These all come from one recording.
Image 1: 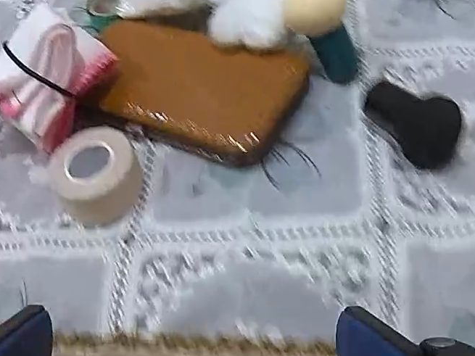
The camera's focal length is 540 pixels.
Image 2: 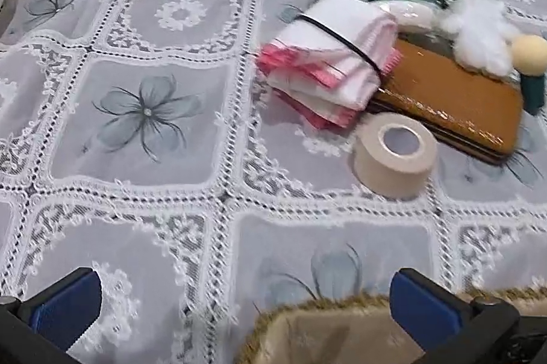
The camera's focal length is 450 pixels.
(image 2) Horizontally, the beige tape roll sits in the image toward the right.
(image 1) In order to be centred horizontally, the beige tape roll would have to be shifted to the right.
